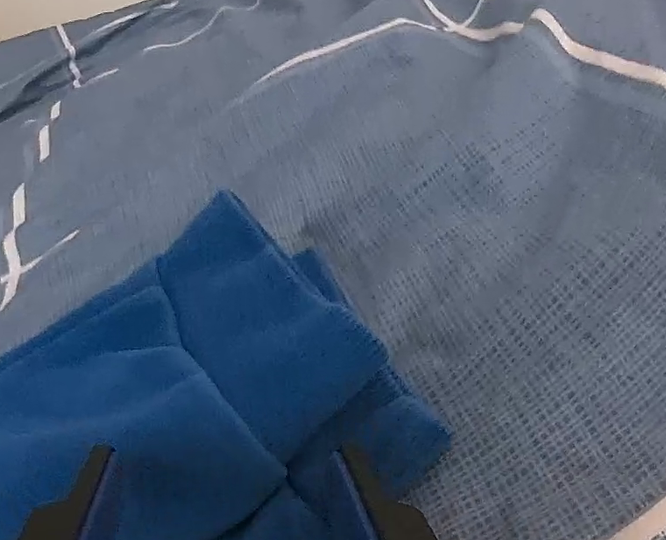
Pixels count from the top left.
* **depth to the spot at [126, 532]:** 0.115 metres
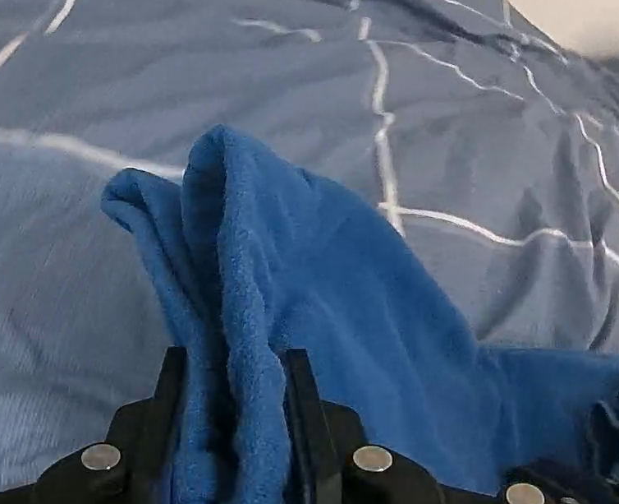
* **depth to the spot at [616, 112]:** 0.760 metres
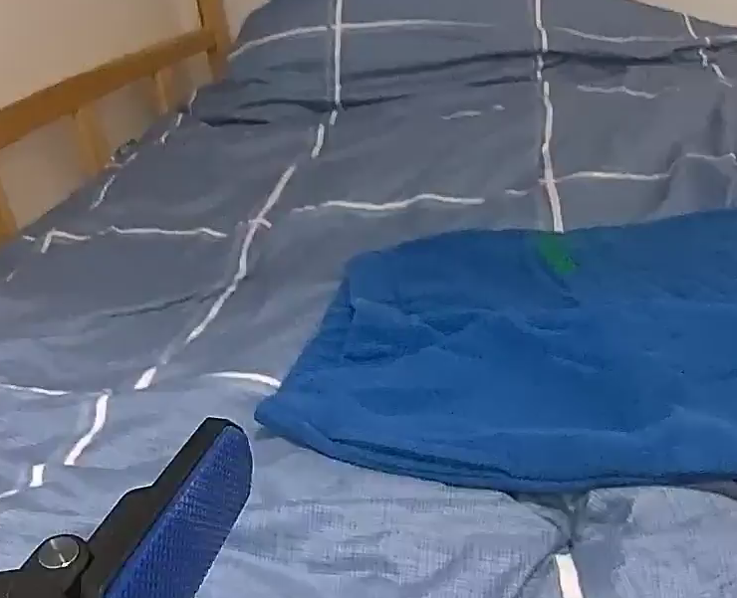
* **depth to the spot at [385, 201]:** 0.653 metres
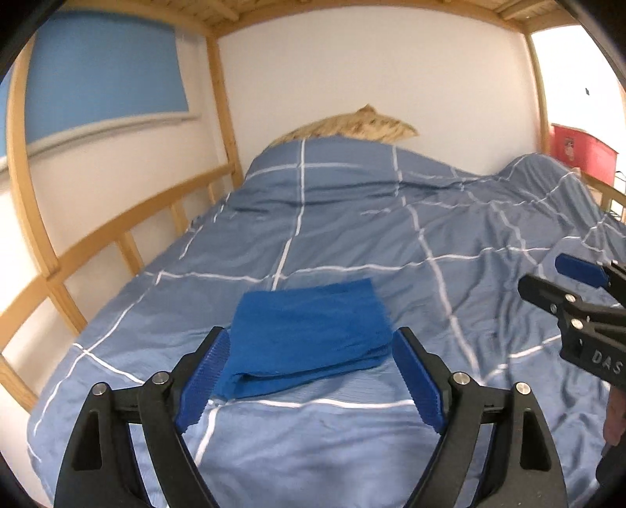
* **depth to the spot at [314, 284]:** 0.450 metres
